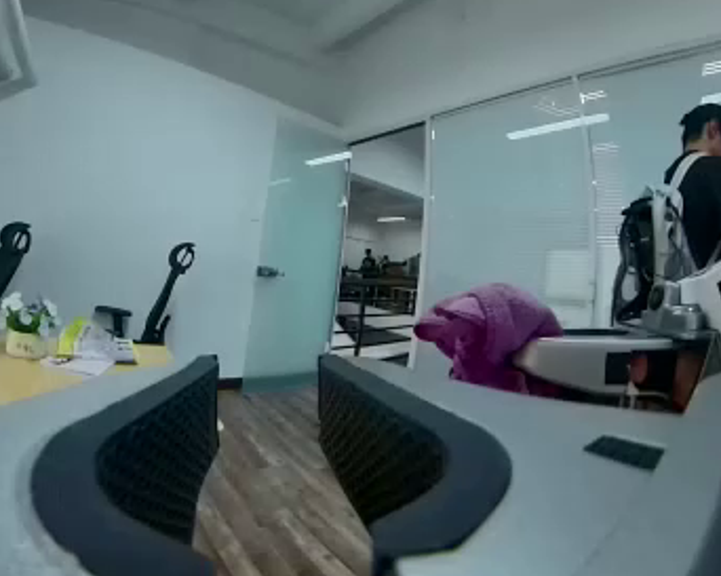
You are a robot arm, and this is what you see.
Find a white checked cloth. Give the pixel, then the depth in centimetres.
I don't see a white checked cloth.

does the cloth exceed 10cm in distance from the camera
Yes.

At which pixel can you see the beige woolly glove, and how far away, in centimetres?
I can't see the beige woolly glove here.

